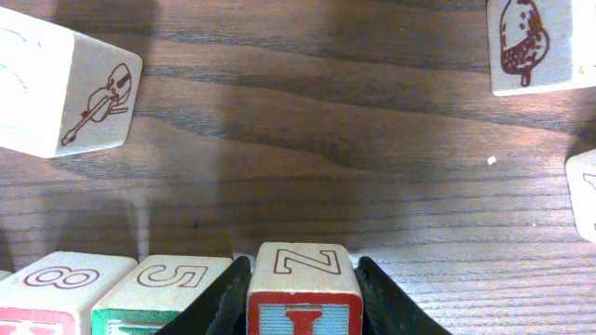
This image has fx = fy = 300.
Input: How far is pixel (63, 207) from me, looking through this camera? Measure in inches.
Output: It's about 4.0 inches away.
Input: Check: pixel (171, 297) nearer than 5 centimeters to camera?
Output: no
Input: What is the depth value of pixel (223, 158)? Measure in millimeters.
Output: Close to 100 millimeters.
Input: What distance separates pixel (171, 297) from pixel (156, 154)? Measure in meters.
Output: The distance is about 0.045 meters.
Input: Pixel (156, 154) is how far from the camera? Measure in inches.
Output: It's roughly 3.9 inches from the lens.
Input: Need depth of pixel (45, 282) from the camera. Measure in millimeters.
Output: It's about 86 millimeters away.
